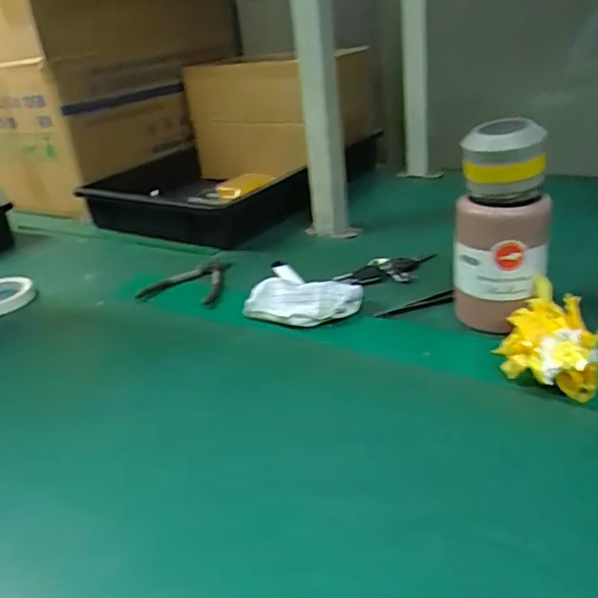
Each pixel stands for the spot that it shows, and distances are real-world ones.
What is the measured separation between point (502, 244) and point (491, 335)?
102 mm

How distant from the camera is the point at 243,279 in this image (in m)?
0.767

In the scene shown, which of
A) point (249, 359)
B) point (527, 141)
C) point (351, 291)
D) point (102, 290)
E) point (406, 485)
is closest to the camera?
point (406, 485)

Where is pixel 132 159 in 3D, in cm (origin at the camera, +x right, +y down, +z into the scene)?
(-34.0, -28.4, 113.6)

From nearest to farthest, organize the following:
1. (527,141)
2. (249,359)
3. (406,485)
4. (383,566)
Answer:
(383,566) < (406,485) < (527,141) < (249,359)

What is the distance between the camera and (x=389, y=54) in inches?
43.54

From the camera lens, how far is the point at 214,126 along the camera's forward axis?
1138 millimetres

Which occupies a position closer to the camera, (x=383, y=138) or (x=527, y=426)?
(x=527, y=426)

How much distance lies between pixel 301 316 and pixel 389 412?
0.610 feet

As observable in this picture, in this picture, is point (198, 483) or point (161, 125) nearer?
point (198, 483)

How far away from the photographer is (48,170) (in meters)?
1.006

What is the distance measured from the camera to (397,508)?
394 millimetres

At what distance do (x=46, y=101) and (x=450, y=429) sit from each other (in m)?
0.872

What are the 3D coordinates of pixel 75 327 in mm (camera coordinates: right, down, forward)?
(-280, 35, 696)

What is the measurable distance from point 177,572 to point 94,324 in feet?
1.310

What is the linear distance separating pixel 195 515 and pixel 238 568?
0.193 feet

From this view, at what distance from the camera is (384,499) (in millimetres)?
403

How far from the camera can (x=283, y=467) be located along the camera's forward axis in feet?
1.467

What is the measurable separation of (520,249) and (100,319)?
1.622 feet

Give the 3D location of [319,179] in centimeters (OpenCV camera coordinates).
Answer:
(3.1, -18.6, 86.6)

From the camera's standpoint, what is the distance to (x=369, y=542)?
1.233 feet

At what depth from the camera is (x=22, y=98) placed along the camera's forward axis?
3.223 feet
